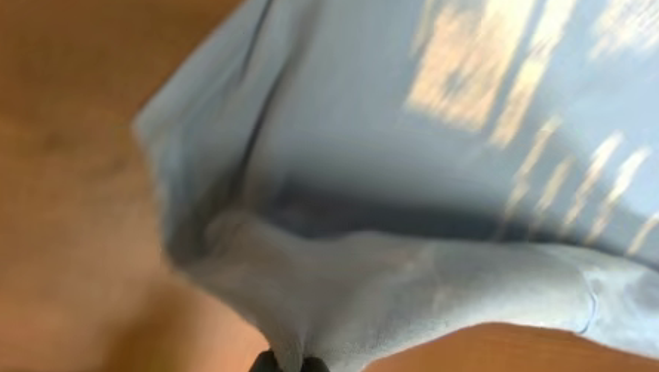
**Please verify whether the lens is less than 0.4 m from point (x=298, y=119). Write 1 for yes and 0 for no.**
1

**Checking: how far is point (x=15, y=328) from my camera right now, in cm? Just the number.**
30.1

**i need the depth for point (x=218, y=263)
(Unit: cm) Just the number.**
29.9

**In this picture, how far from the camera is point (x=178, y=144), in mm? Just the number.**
268

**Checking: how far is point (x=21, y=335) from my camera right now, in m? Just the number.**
0.304

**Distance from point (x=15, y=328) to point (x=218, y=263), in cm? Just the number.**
14.7

